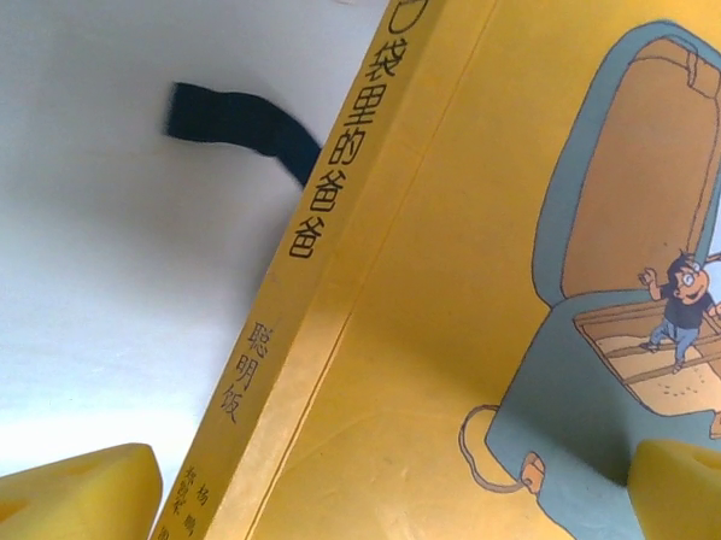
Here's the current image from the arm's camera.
Q: To close up the space between the gripper and the cartoon cover at (482, 362), which way should the gripper move sideways?
A: right
Q: Answer down or up: on screen, which way is the dark strap at (241, 121) from the cartoon cover at (482, 362)?
A: up
Q: Getting the dark strap at (241, 121) to the cartoon cover at (482, 362) means moving it which way on screen, right or left?
A: right
Q: Picture the gripper moving 0.1 metres forward the way it points: would its fingertips end up short of the dark strap at (241, 121)? Answer yes or no.
A: Yes
